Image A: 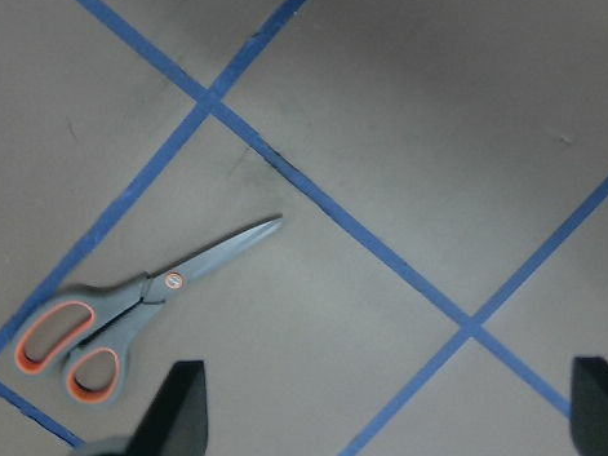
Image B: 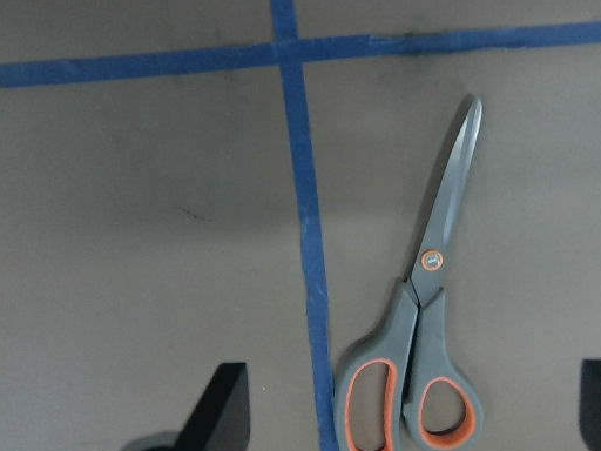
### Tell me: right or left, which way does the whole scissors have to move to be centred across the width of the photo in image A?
right

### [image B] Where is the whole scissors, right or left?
right

